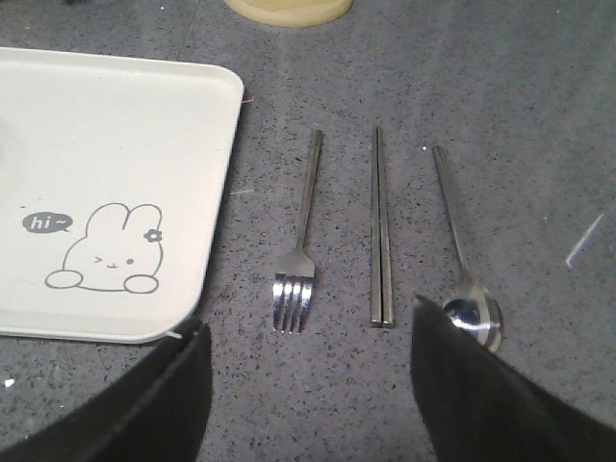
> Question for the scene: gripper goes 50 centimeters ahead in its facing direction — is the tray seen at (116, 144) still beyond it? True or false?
False.
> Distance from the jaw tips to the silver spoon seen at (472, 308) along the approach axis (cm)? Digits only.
16.3
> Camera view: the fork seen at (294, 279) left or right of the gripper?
left
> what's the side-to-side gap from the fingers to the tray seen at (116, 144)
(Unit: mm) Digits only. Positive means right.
-151
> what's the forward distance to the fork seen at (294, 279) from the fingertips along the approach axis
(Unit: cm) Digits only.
17.0
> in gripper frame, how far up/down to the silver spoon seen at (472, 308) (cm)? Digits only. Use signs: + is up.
-8.6
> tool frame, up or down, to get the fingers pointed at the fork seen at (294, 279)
down
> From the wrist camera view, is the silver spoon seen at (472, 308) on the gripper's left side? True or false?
False.
